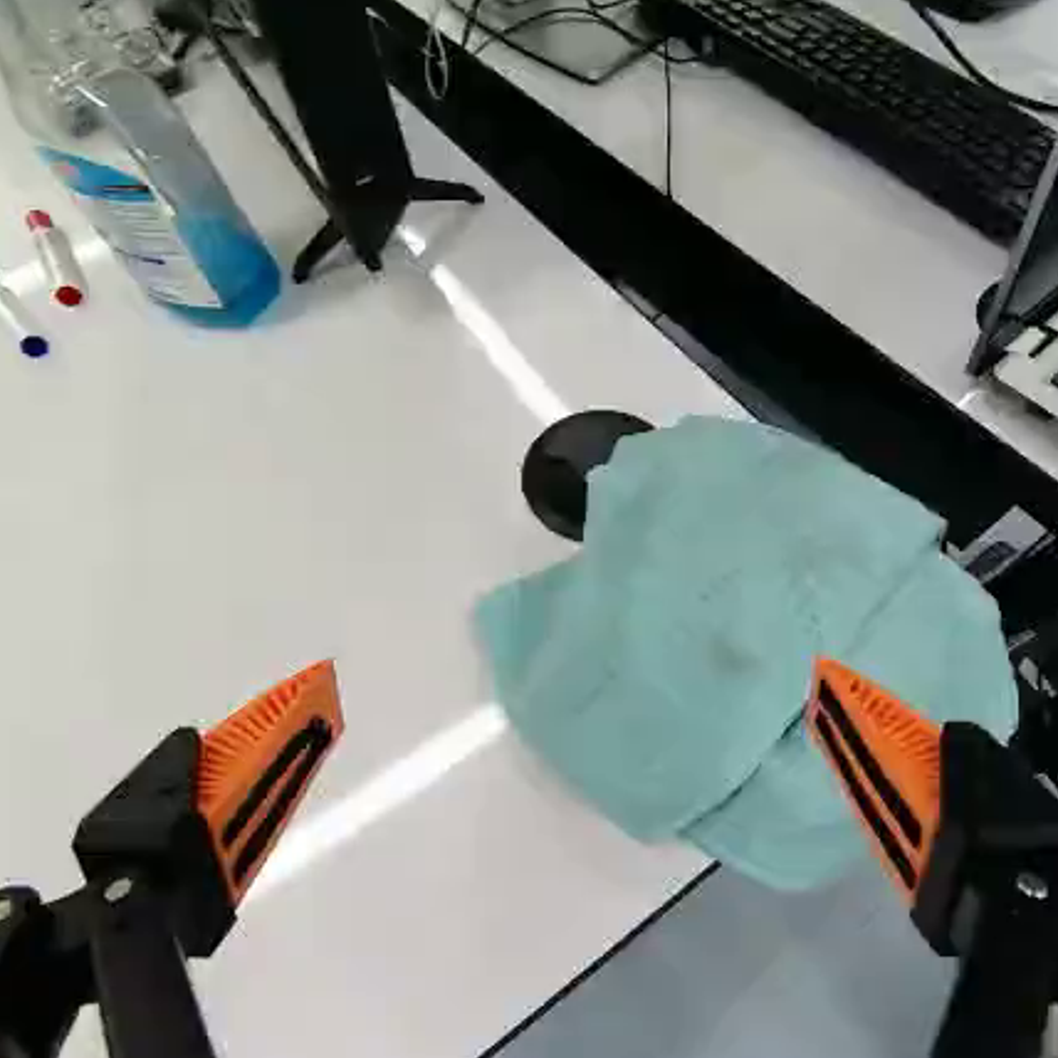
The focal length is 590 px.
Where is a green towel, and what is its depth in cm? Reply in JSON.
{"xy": [718, 609], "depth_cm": 24.1}
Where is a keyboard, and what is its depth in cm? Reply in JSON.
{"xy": [866, 80], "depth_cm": 44.2}
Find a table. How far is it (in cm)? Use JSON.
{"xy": [50, 599], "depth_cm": 32.3}
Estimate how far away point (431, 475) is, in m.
0.346
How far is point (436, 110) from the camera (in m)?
0.622
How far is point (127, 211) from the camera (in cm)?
33.2
